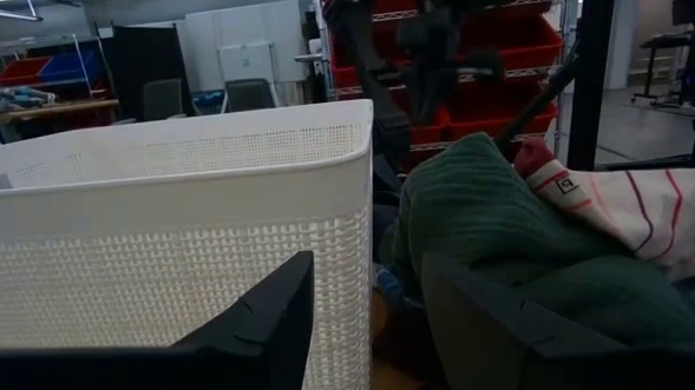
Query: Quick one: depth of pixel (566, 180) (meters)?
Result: 0.214 m
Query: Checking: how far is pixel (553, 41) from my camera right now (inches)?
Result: 77.6 in
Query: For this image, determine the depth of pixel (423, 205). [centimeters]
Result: 20.3 cm
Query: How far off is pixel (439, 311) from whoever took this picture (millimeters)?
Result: 95 mm
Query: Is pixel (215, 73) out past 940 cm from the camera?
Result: No
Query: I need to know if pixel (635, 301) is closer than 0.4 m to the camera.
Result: Yes
